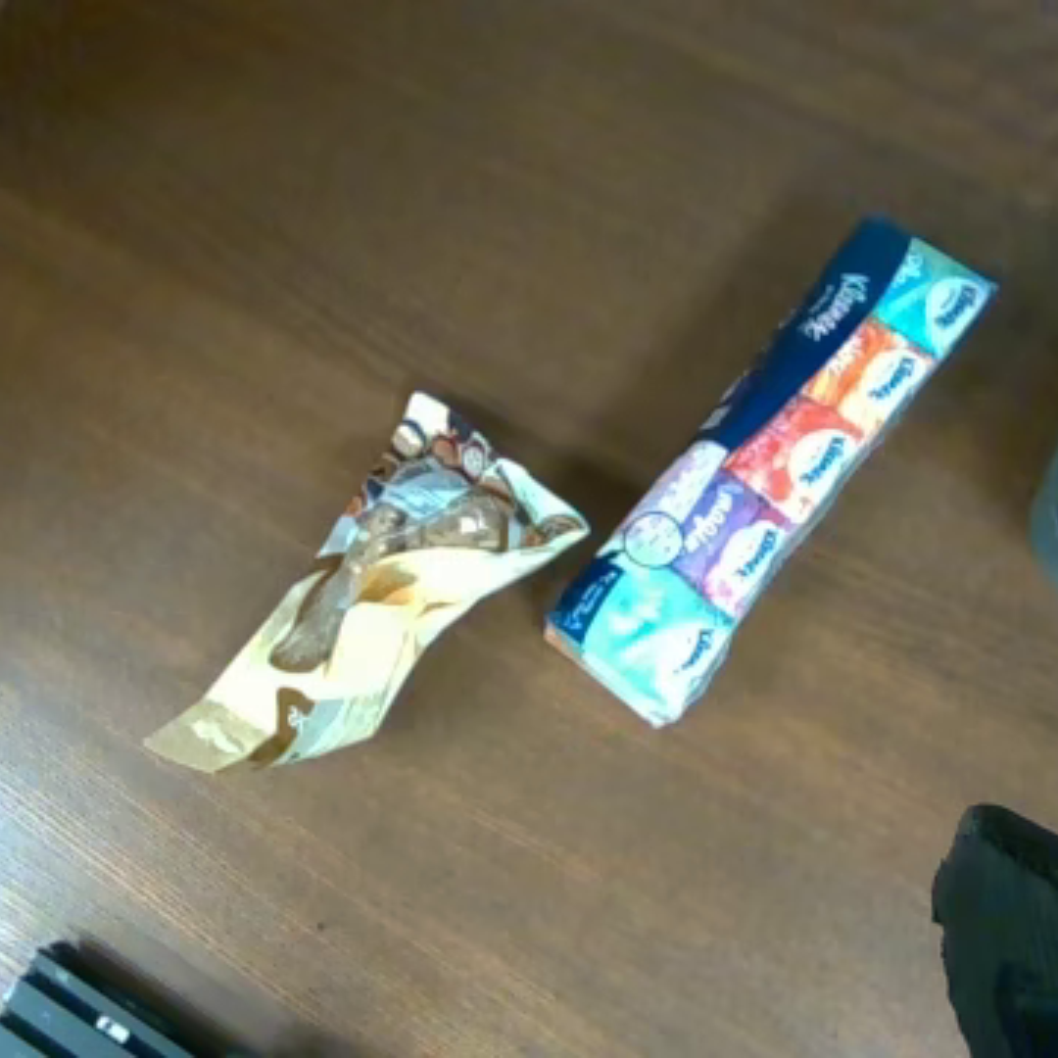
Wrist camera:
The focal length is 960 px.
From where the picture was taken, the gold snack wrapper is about 43.9 centimetres away.
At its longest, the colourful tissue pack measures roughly 26.5 centimetres.
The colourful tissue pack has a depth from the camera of 41.9 centimetres.
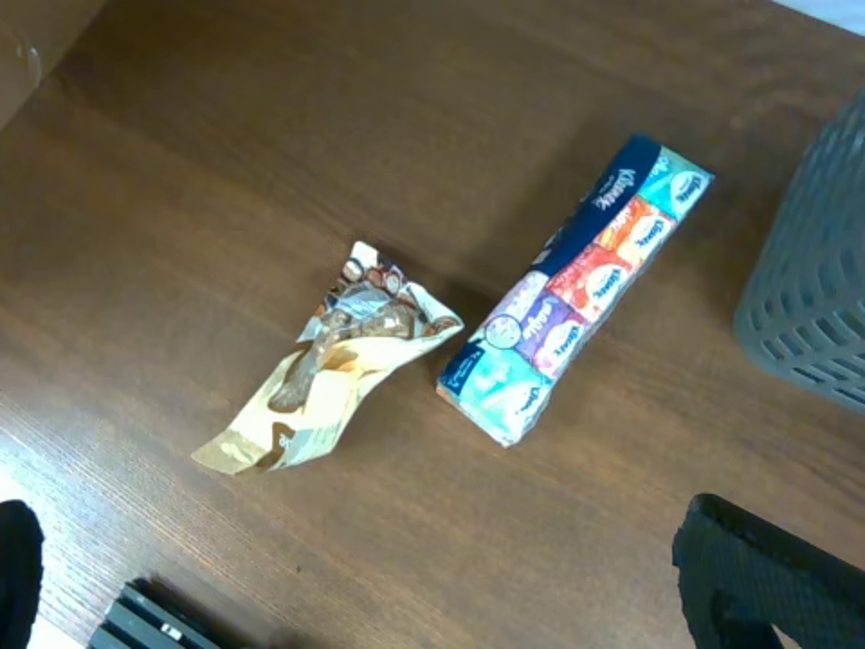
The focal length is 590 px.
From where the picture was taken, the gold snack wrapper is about 44.0 centimetres away.
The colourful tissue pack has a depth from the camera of 41.8 centimetres.
